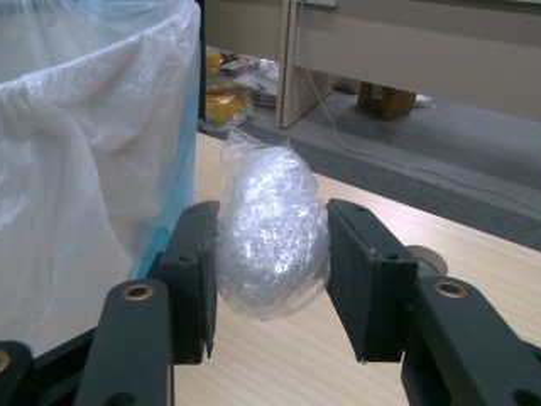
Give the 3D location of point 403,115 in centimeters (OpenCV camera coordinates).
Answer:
(67.7, -44.8, 194.8)

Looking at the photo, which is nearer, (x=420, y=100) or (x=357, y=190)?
(x=357, y=190)

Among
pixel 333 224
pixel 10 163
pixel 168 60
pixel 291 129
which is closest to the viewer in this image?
pixel 333 224

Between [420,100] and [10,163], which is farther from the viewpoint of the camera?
[420,100]

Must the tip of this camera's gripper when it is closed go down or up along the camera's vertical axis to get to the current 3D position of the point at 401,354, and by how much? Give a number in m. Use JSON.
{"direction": "down", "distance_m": 0.026}

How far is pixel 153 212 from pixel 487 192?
1.582 meters

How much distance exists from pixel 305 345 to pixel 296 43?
1.484 m

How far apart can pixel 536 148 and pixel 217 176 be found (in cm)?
181.3

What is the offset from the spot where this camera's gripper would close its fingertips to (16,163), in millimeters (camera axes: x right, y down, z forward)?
(-88, -20, 8)

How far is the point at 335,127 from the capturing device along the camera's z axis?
1.834 m

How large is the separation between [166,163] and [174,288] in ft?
0.442

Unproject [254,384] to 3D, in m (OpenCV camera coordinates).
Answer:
(-0.013, 0.139, 0.281)

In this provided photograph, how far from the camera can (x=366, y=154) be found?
166.2 centimetres

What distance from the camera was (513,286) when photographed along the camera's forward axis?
0.372 m

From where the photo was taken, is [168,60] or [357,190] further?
[357,190]

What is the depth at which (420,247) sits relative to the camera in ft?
1.323

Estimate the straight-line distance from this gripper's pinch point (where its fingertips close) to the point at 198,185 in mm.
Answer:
366

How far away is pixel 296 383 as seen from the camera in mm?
285

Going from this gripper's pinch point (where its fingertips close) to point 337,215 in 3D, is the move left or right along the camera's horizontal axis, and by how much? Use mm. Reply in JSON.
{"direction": "right", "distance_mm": 18}

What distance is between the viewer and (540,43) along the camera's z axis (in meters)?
1.182

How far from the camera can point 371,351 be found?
81 millimetres

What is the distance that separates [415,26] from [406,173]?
555mm

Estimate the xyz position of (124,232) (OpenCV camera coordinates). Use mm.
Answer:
(-78, 16, 190)

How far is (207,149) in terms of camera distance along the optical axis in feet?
1.736

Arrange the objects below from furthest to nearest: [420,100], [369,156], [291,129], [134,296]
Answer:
[420,100], [291,129], [369,156], [134,296]

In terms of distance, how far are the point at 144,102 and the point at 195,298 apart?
0.116 metres

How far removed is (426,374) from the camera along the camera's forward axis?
0.072 meters
